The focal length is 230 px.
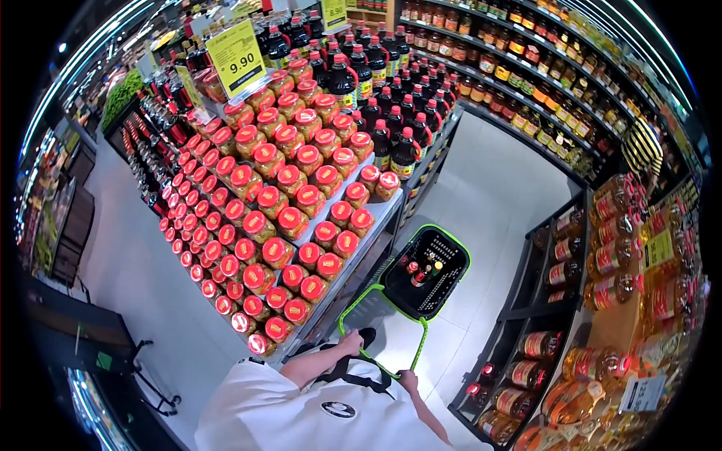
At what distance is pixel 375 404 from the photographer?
0.285m

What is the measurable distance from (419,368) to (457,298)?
1.952 ft

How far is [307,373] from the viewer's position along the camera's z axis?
0.402 metres

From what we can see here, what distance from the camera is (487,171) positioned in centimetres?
203.5

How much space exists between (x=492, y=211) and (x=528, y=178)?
783 millimetres

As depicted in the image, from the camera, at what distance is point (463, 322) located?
1.488 m

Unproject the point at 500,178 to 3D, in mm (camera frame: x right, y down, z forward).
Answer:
(1357, -438, 2028)

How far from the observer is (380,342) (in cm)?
143.8

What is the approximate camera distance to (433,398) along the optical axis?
127.3cm

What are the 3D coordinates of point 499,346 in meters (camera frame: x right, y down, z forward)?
(0.918, 0.868, 1.231)

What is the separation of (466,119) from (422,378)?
9.011ft

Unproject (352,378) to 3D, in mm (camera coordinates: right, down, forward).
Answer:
(-35, 369, 448)

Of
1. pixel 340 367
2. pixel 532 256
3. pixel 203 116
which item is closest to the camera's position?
pixel 340 367

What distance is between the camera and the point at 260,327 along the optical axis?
61.3cm

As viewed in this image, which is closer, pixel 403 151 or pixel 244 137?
pixel 244 137

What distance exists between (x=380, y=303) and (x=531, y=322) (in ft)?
3.406

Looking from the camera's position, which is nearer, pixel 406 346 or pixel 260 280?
pixel 260 280

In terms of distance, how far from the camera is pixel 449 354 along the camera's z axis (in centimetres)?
139.9

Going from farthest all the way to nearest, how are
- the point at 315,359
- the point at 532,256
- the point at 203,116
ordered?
the point at 532,256, the point at 203,116, the point at 315,359

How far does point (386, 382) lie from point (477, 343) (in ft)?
4.394

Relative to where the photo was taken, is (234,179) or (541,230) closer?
(234,179)

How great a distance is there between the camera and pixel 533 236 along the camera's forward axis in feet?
5.312

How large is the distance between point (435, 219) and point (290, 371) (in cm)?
163.7
